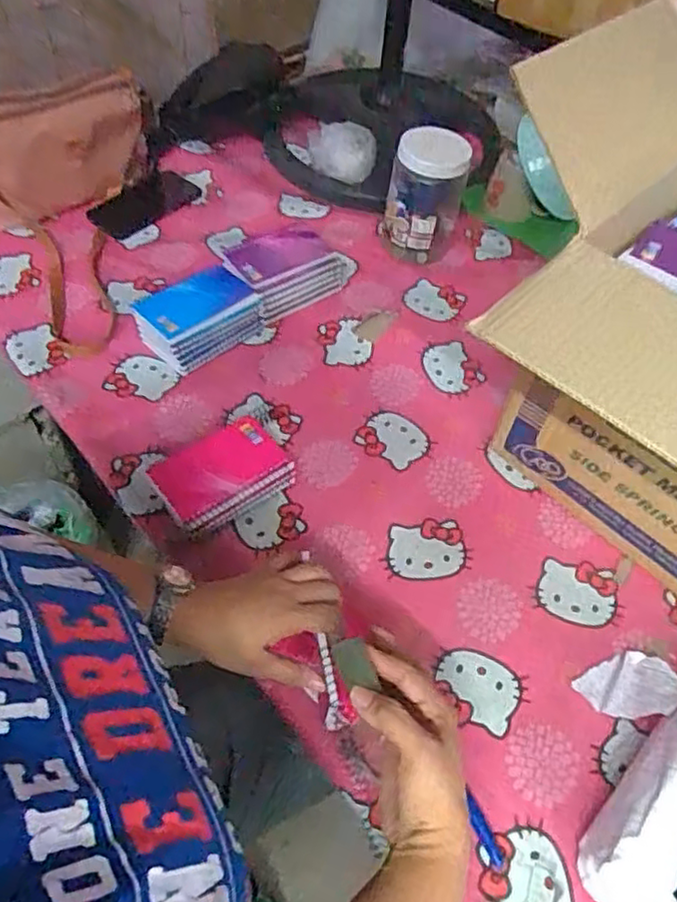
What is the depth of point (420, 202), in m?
0.885
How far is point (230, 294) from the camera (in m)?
0.834
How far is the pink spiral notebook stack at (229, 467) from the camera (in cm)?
70.9
